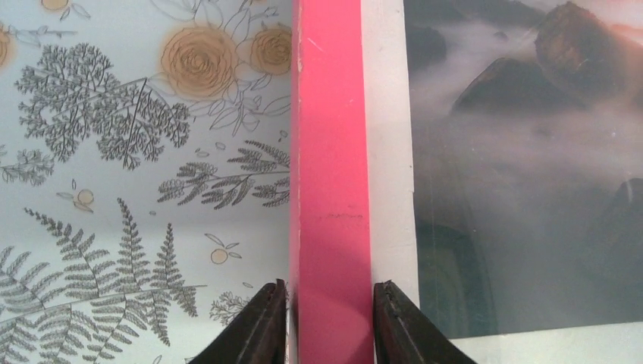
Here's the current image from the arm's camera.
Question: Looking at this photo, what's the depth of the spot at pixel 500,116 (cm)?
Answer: The spot at pixel 500,116 sits about 19.7 cm away.

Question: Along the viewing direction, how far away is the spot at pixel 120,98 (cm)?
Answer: Roughly 16.9 cm.

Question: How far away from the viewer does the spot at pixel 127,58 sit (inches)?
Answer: Estimated at 6.7 in.

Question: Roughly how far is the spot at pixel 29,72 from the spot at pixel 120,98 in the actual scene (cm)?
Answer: I'd say 4.4 cm.

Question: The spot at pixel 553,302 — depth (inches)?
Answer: Its depth is about 7.5 in.

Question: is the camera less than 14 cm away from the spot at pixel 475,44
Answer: no

